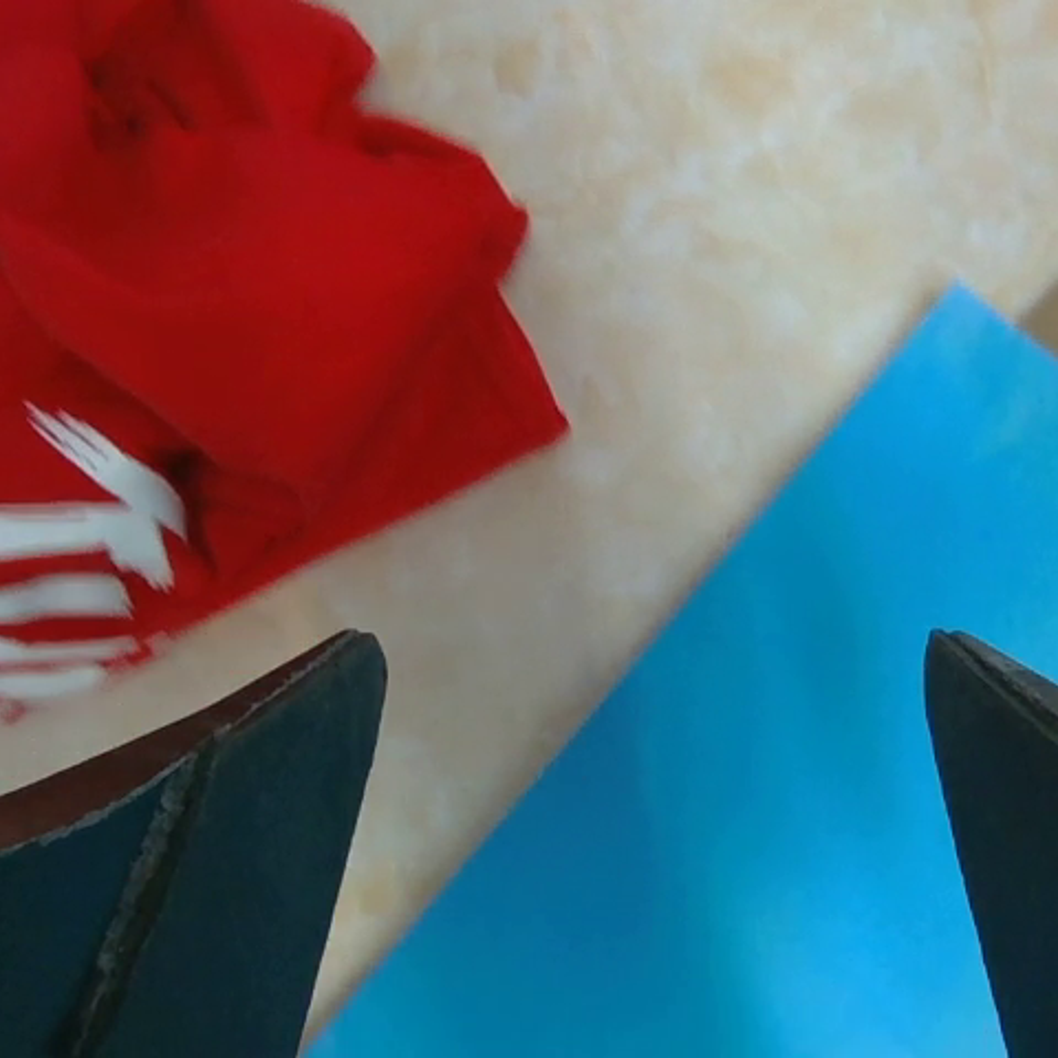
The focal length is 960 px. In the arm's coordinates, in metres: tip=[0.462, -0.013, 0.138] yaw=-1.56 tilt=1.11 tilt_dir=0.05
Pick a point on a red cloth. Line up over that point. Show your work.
Red cloth: at (80, 241)
Where the gripper would land: (683, 699)
Gap right in the picture: about -0.122 m
Gap up in the picture: about 0.087 m
Picture right, in the arm's axes = (cos(yaw), sin(yaw)) = (cos(-1.56), sin(-1.56)) = (0.011, -1.000)
Picture up, in the arm's axes = (-sin(yaw), cos(yaw)) = (1.000, 0.011)
Move = gap right * picture right + gap up * picture up = -0.122 * (0.011, -1.000) + 0.087 * (1.000, 0.011) = (0.086, 0.123) m
Goal = tip + move = (0.462, -0.013) + (0.086, 0.123) = (0.548, 0.110) m
Distance to move = sqrt(0.086^2 + 0.123^2) = 0.150 m
Lined up before the move (within 0.02 m)? 0.150 >= 0.02, so no
